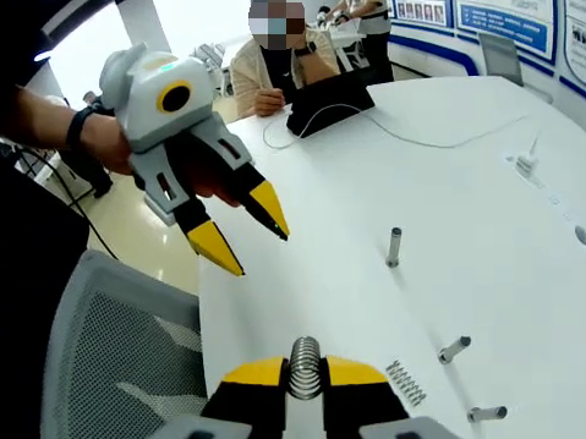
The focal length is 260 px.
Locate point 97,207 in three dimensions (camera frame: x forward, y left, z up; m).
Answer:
(2.363, 2.275, 0.186)

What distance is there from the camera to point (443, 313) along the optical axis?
0.749 ft

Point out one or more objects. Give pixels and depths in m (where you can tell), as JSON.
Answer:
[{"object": "loose spring", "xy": [403, 383], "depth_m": 0.192}, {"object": "mesh chair", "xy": [118, 349]}]

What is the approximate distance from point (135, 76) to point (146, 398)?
0.309 metres

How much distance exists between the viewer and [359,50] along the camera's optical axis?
1.835 metres

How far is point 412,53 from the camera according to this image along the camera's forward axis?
250.8cm

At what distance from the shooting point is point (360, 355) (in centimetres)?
22.5

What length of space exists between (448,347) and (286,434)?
17.4 centimetres

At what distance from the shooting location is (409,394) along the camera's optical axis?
183 mm

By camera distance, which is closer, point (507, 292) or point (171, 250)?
point (507, 292)

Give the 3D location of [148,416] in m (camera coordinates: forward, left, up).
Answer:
(0.191, 0.167, -0.215)

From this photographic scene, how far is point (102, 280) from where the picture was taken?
0.220 metres

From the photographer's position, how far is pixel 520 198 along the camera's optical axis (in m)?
0.297

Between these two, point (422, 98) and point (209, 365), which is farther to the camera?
point (422, 98)

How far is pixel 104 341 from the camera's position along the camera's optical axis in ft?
0.642

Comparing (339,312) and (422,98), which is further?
(422,98)

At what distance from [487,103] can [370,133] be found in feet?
1.404

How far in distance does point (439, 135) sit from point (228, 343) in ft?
1.721
